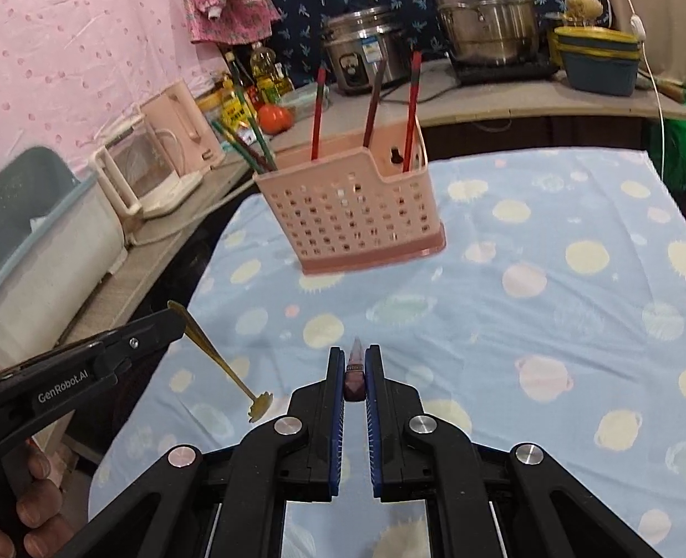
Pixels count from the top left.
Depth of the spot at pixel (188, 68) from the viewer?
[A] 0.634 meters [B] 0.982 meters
[B] 0.982 meters
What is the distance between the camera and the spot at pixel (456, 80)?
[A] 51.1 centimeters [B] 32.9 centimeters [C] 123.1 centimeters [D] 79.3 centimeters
[D] 79.3 centimeters
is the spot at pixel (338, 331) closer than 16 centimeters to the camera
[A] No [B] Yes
[A] No
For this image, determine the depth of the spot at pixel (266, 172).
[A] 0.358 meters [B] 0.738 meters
[A] 0.358 meters
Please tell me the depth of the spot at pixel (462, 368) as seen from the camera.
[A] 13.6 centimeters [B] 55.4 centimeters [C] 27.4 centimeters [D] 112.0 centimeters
[C] 27.4 centimeters
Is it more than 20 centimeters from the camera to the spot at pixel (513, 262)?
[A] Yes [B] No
[A] Yes
